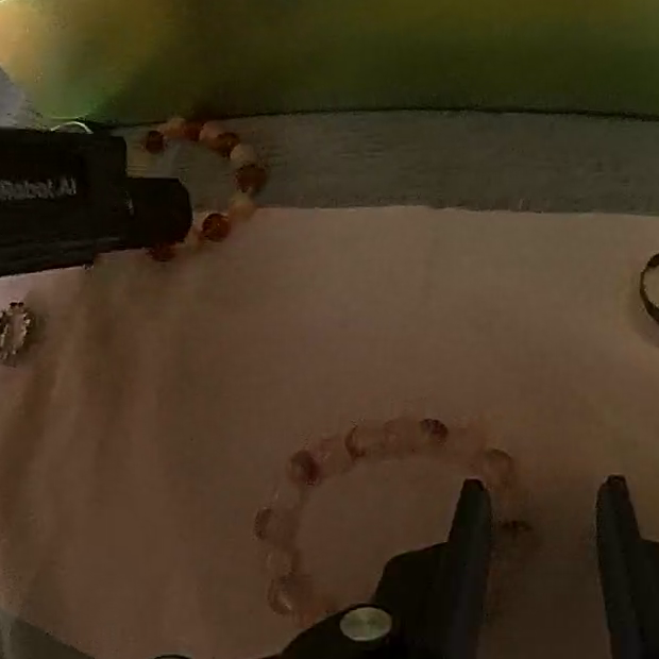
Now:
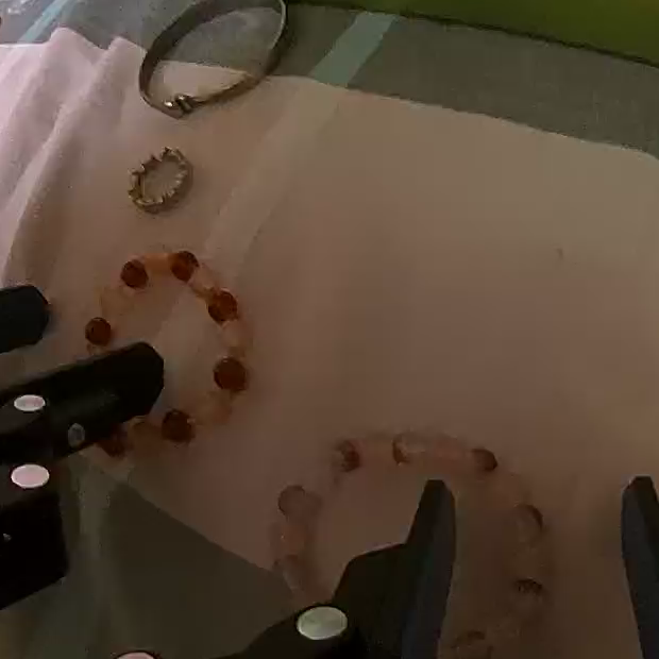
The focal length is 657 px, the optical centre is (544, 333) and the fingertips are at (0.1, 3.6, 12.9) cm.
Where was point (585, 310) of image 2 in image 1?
[373, 384]
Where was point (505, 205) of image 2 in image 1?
[297, 292]
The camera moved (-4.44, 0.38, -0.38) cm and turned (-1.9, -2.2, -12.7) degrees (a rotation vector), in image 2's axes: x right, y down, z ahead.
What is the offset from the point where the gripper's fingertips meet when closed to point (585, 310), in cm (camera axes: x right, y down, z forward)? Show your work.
In image 1: (373, 384)
Lens distortion: small
Corrected for the turn = (373, 384) rotated by (1.9, 2.2, 12.7) degrees = (395, 326)
Parallax in x = 395 - 585 = -190 px
Pixels from centre = 395 - 544 = -149 px
Depth = (focal length * move right - pixels from centre * move ahead) / parallax = (657 * (-4.44) - (-149) * (-0.38)) / (-190) = (-2917.08 - 56.62) / (-190) = -2973.7 / (-190) = 15.7 cm
Right of the camera = (x - centre x) * depth / focal length = (585 - 544) * 15.7 / 657 = 1.0 cm
Down from the camera = (y - centre y) * depth / focal length = (310 - 333) * 15.7 / 657 = -0.5 cm
From the fingertips = (right, down, depth) - fingertips = (1.0, -0.5, 15.7) - (0.1, 3.6, 12.9) = (0.9, -4.1, 2.8) cm
Is that point where the fingertips would close? no
